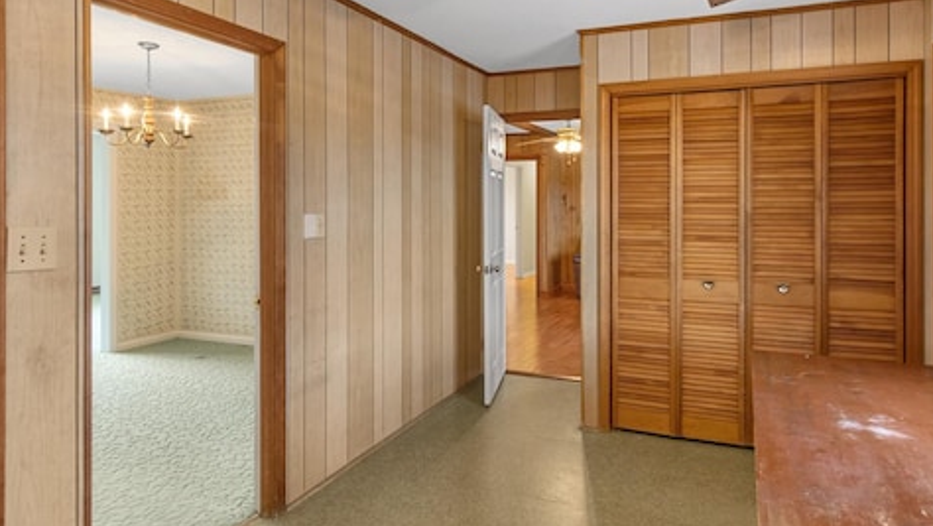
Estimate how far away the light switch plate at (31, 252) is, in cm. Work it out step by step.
Endpoints: (6, 249), (56, 249)
True size ≈ 12.5 cm
Apparent size = 56 − 6 = 50 px
Focal length ≈ 550 px
Depth = focal length × true size / apparent size = 550 × 12.5 / 50 = 137.5 cm
